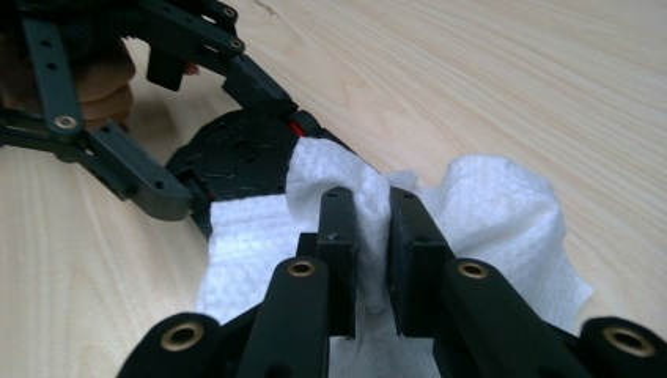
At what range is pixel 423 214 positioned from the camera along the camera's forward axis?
8.2 centimetres

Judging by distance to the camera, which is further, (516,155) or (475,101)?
(475,101)

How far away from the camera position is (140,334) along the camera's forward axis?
0.447ft

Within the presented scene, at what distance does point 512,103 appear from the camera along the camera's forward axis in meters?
0.204

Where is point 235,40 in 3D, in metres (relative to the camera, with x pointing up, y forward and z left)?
(0.075, 0.172, 0.050)

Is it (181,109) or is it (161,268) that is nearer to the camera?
(161,268)

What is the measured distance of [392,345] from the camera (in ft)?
0.291

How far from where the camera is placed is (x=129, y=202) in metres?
0.180

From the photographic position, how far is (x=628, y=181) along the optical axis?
0.162m

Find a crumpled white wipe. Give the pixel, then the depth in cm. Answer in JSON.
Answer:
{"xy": [486, 213], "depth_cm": 9.5}

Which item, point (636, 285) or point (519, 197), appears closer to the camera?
point (519, 197)

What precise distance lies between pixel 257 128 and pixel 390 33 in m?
0.165

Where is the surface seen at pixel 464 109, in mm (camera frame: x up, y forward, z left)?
(47, 204, -79)

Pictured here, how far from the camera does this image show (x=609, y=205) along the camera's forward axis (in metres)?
0.155

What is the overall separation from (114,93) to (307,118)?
106 mm

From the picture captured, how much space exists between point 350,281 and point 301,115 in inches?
4.20

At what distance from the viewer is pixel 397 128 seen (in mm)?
199

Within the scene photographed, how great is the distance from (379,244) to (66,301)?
145 mm
